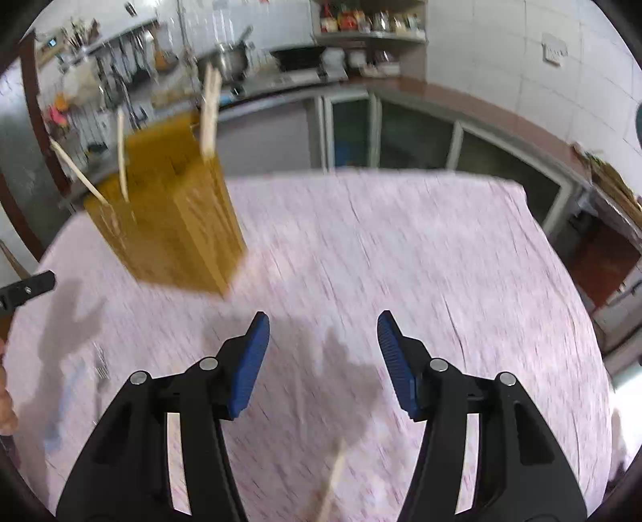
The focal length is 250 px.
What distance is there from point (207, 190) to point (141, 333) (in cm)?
17.6

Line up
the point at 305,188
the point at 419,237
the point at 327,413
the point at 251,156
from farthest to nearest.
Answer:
the point at 251,156 → the point at 305,188 → the point at 419,237 → the point at 327,413

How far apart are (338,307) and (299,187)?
0.689 feet

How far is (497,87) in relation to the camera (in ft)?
2.867

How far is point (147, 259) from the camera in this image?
217 mm

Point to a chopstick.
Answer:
(333, 478)

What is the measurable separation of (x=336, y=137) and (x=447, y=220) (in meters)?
1.049

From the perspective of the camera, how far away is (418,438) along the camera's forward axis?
0.140m

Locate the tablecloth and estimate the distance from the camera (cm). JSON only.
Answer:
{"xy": [401, 257], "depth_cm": 26.2}

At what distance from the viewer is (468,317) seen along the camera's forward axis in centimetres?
20.3

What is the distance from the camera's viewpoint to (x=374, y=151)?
1307 millimetres

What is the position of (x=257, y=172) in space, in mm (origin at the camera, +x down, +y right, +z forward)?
(-403, -306, 1123)

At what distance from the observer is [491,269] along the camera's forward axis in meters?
0.239

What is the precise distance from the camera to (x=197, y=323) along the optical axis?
0.731ft

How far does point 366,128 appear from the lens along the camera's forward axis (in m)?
1.234

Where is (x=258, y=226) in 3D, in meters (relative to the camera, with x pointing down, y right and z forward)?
(-0.038, -0.080, 0.313)

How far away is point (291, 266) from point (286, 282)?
0.021 metres

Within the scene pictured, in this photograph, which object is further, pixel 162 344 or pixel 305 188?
pixel 305 188

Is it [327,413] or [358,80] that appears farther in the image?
[358,80]
